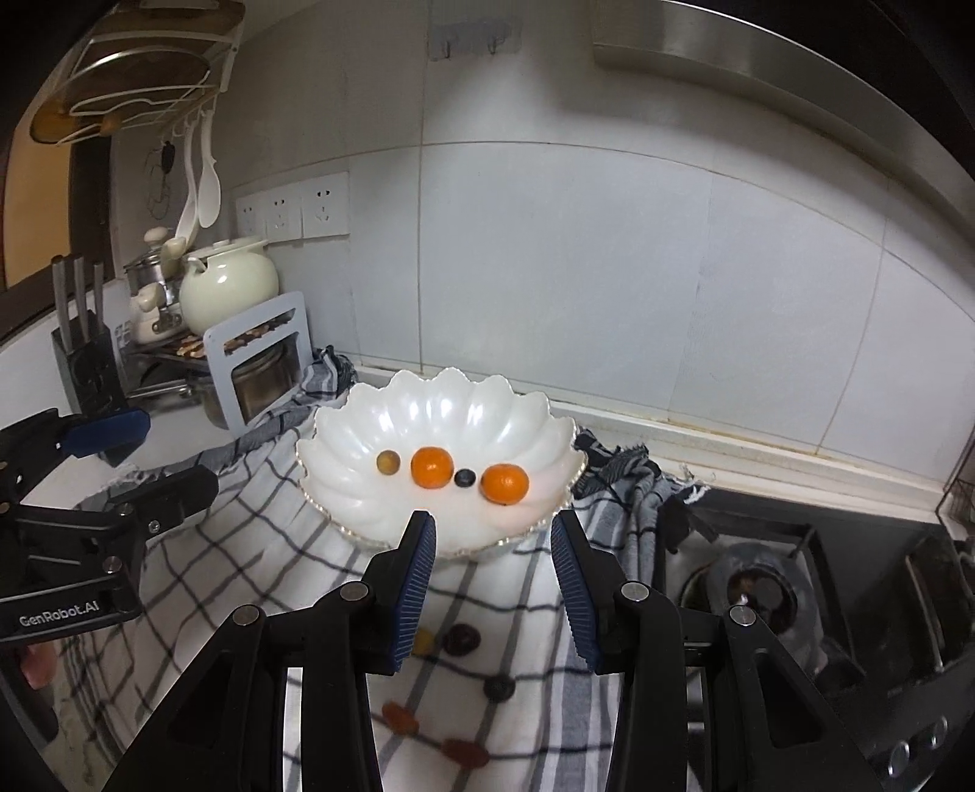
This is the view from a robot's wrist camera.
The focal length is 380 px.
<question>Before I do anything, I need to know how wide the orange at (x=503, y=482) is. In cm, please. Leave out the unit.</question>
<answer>4.7</answer>
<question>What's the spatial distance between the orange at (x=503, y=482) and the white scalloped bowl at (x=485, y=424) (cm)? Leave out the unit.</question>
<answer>12.3</answer>
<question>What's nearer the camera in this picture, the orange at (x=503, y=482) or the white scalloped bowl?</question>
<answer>orange</answer>
